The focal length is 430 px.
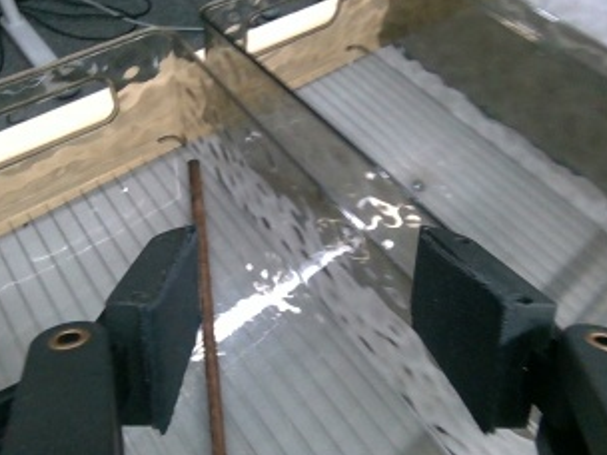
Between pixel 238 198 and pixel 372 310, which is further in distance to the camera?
pixel 238 198

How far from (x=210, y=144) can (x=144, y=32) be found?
0.211 ft

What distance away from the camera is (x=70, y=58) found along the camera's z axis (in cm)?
19.5

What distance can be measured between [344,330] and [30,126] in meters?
0.186

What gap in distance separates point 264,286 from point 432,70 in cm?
21.3

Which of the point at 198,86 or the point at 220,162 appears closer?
the point at 198,86

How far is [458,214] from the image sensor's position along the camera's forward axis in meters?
0.274

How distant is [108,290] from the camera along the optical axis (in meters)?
0.213

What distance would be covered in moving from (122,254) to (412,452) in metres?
0.171

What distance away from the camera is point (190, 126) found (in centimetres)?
25.0

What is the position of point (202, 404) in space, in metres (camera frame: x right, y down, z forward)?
(-0.046, 0.081, 0.194)

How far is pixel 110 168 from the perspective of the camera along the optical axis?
0.817 feet

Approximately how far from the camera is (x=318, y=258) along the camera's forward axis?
204 mm

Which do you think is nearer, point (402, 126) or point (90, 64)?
point (90, 64)

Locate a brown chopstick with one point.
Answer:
(202, 292)

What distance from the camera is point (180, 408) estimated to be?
0.628 feet

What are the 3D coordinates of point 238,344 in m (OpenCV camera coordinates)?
(-0.032, 0.057, 0.210)

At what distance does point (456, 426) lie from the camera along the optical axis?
18.3cm
